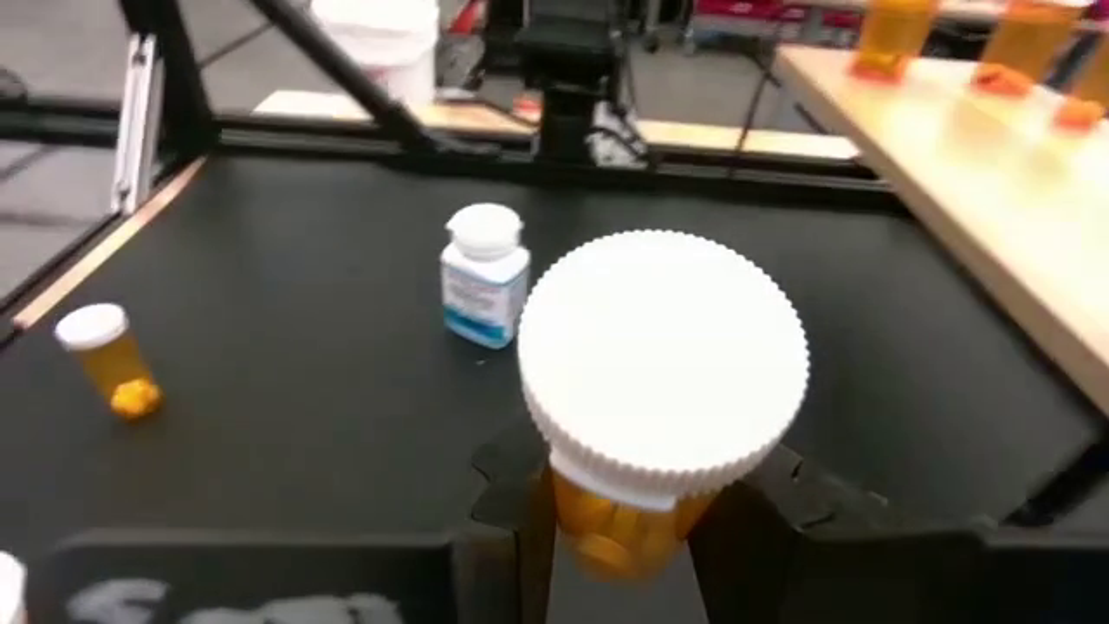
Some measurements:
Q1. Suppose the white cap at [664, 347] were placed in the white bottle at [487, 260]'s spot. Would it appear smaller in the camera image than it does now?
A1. Yes

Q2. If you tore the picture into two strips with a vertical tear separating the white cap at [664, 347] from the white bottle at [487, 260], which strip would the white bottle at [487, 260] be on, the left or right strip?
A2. Left

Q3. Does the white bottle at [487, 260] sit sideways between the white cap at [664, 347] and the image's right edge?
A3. No

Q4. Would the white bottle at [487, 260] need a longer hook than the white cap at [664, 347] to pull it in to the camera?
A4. Yes

